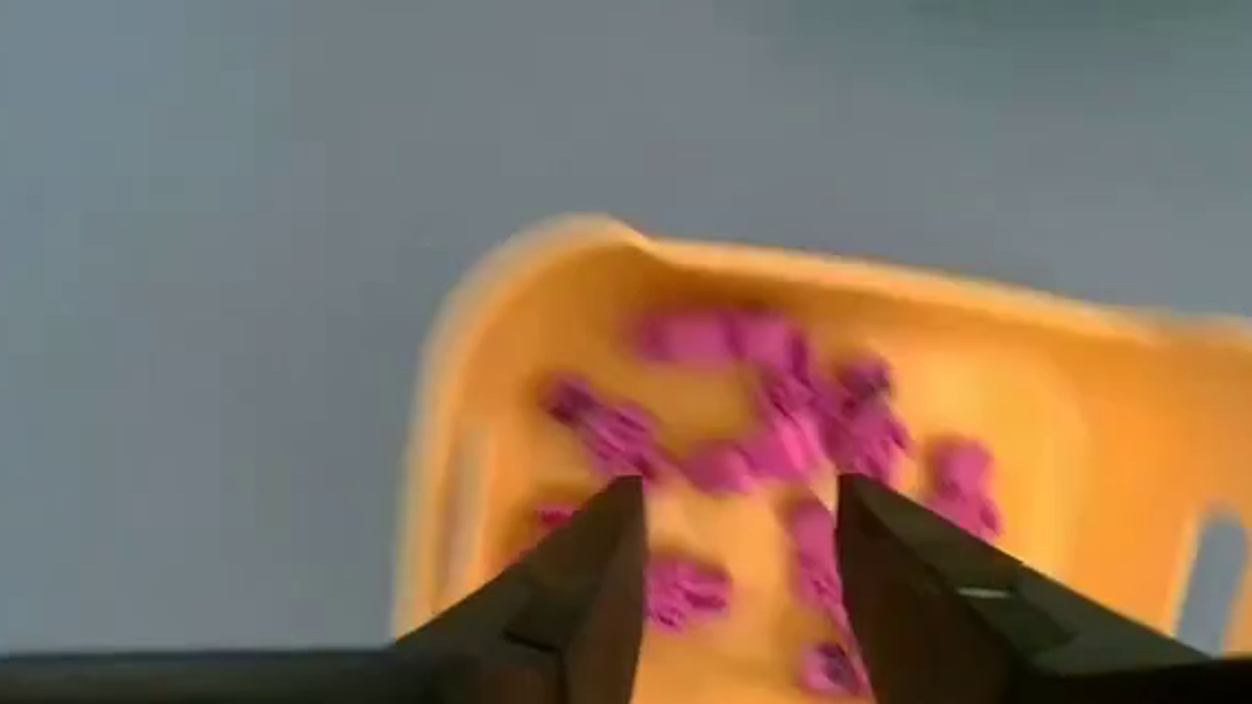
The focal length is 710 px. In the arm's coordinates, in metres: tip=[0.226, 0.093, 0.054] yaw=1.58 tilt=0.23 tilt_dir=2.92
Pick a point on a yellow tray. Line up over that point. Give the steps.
Yellow tray: at (1158, 421)
Going straight down, the gripper lands at: (714, 451)
Error right in the image ≈ 0.092 m
Error up in the image ≈ 0.009 m
Image right, in the arm's axes = (cos(yaw), sin(yaw)) = (cos(1.58), sin(1.58)) = (-0.009, 1.000)
Image up, in the arm's axes = (-sin(yaw), cos(yaw)) = (-1.000, -0.009)
Move = error right × image right + error up × image up = 0.092 × (-0.009, 1.000) + 0.009 × (-1.000, -0.009) = (-0.010, 0.092) m
Target = tip + move = (0.226, 0.093) + (-0.010, 0.092) = (0.216, 0.185) m
Length of the move = √((-0.010)² + 0.092²) = 0.093 m
Lined up already (within 0.02 m)? 0.093 ≥ 0.02, so no
